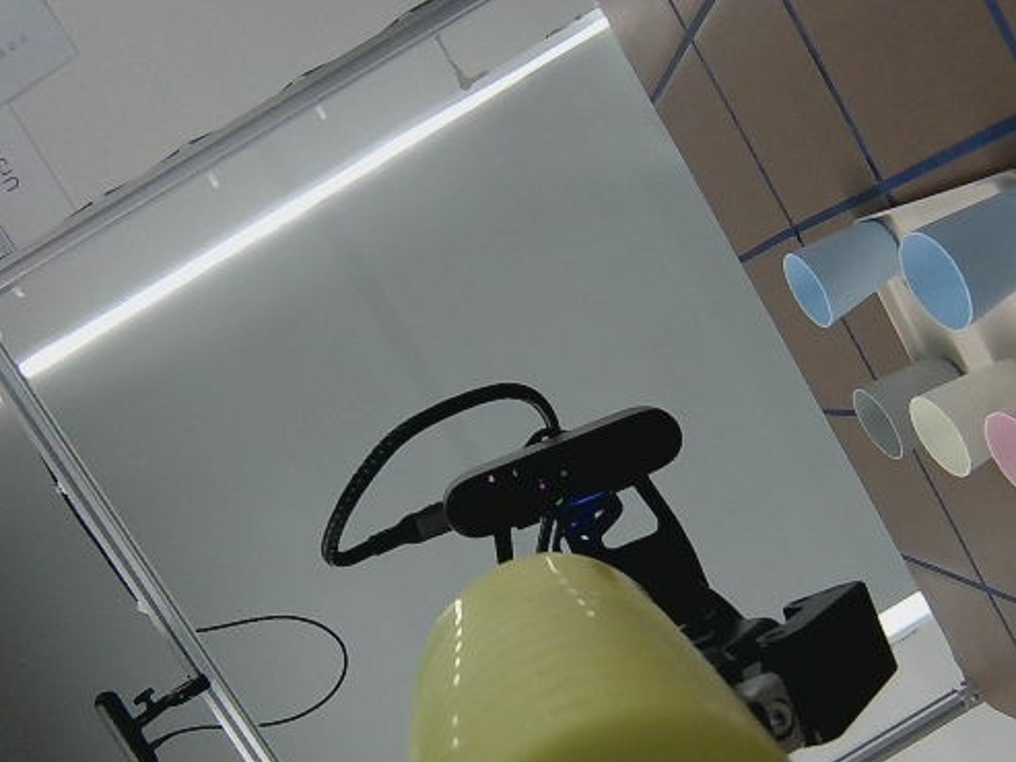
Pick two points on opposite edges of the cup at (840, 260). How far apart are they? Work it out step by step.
True span ~ 6.3 cm
Endpoints: (830, 237), (859, 301)
Span in the image = sqrt((859 - 830)**2 + (301 - 237)**2) = 70 px
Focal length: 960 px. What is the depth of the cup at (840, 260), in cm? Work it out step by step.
Depth = focal length * true span / span in the image = 960 * 6.3 / 70 = 86.4 cm
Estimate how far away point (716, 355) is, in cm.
241.3
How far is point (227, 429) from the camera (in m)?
2.315
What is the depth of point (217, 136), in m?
1.212
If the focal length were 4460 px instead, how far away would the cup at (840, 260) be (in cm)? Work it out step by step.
Depth = focal length * true span / span in the image = 4460 * 6.3 / 70 = 401.4 cm
